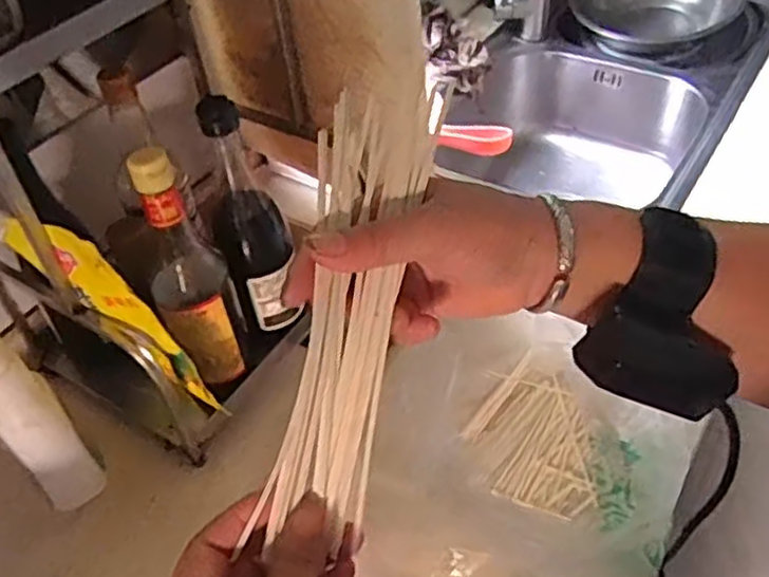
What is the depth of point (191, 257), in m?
0.56
